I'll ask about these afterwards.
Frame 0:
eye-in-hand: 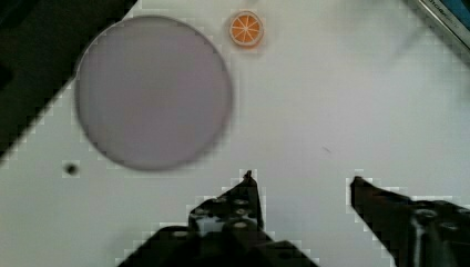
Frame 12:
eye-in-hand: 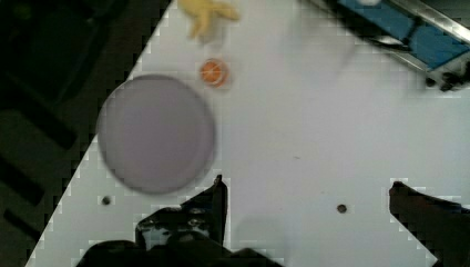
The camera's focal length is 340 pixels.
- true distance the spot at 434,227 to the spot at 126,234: 45.5 centimeters.
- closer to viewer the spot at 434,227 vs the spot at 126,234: The spot at 434,227.
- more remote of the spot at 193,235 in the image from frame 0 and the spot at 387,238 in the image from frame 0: The spot at 387,238 in the image from frame 0.
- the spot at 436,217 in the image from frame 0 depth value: 12.3 centimeters.
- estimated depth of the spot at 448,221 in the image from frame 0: 11.9 centimeters.
